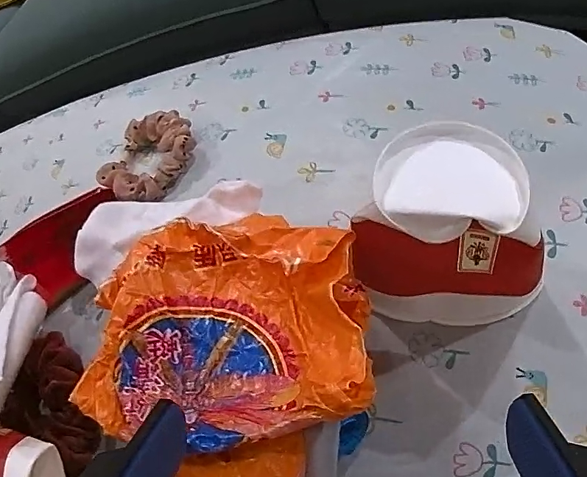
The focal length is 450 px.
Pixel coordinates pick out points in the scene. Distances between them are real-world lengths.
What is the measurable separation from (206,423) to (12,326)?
5.46 inches

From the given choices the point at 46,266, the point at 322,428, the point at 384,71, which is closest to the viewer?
the point at 322,428

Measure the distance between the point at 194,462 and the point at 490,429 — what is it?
0.389 ft

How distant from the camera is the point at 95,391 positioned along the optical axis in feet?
0.574

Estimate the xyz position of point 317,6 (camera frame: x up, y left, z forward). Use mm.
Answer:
(362, -28, 644)

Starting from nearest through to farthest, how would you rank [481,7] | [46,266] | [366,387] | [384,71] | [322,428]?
[366,387] < [322,428] < [46,266] < [384,71] < [481,7]

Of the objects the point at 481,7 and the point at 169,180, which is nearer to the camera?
the point at 169,180

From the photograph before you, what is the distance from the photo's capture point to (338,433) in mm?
158

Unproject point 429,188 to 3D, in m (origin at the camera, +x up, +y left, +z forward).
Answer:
(0.016, -0.040, 0.132)

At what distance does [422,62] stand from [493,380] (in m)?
0.211

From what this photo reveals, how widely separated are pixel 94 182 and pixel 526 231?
0.290m

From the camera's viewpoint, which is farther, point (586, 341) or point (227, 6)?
point (227, 6)

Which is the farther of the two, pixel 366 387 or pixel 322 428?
pixel 322 428

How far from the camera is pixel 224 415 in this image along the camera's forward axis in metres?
0.139

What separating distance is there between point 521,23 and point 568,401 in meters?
0.271

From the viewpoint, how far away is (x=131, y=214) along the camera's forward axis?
0.769 ft

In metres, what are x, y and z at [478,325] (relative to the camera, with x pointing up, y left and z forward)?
(-0.038, -0.082, 0.188)

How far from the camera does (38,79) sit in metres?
0.740

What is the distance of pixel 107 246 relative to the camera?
224 millimetres

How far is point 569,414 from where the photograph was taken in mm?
156

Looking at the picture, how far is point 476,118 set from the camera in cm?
24.7

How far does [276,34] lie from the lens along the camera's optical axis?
69.3cm

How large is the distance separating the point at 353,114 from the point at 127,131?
0.163m
